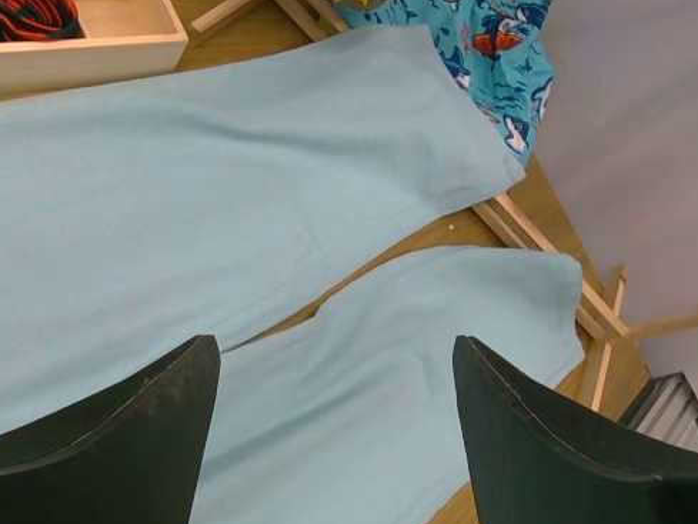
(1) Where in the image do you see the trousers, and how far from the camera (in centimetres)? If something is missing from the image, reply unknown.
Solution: column 112, row 199, 43 cm
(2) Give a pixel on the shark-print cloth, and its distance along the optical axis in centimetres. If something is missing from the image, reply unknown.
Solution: column 490, row 27, 70 cm
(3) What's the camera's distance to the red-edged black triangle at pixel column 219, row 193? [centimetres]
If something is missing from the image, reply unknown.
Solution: unknown
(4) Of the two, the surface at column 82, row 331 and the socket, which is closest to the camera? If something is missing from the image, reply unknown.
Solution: unknown
